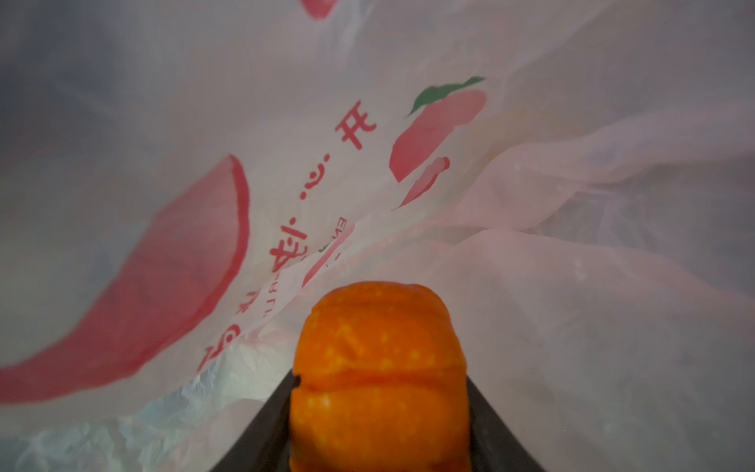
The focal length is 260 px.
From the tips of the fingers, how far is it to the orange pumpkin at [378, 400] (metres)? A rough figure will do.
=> 0.03
